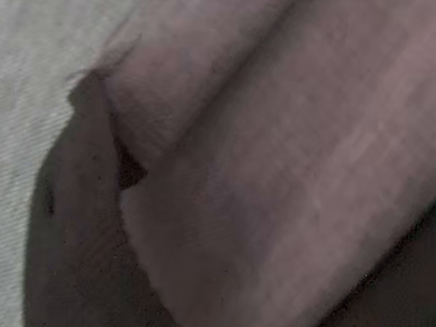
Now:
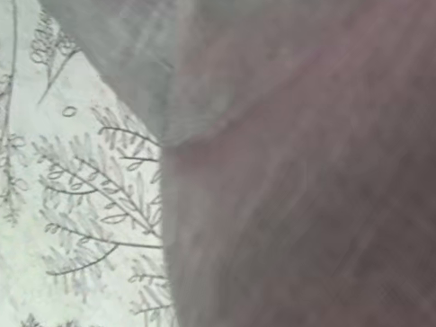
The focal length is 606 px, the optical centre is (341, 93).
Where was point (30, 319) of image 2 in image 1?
out of view
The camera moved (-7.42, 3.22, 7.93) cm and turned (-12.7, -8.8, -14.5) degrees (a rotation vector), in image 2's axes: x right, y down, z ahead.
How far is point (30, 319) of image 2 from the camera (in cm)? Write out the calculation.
Match in image 1: out of view, so can't triangulate
Depth by eye ≈ 18.3 cm
